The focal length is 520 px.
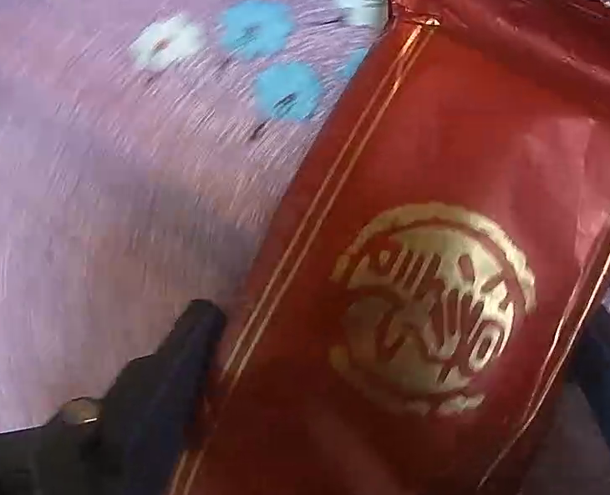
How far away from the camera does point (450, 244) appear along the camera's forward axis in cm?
9.3

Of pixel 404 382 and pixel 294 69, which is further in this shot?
pixel 294 69

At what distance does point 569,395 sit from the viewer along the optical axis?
107 mm

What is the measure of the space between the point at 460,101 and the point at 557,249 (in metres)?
0.04

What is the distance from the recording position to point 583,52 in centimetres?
8.8

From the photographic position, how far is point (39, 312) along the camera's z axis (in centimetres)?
13.8

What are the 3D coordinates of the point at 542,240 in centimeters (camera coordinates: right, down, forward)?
(4.4, -0.1, 9.0)

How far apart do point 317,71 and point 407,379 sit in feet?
0.27

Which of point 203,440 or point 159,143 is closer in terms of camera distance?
point 203,440

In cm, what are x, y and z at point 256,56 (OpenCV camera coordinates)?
(-1.4, -5.2, 13.5)

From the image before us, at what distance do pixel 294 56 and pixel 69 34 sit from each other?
81 millimetres

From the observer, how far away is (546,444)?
10.8 cm

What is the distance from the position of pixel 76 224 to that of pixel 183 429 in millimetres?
71

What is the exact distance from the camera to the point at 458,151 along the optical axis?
0.10 meters

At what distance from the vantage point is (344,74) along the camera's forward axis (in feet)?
0.42

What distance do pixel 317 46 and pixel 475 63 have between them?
0.05 m

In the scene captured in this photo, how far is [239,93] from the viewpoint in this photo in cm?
13.4

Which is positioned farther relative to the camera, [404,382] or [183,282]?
[183,282]

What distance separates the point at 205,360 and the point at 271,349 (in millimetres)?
15

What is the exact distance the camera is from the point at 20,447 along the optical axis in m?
0.07

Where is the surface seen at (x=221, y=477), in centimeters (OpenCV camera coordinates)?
(-1.9, 4.8, 10.0)
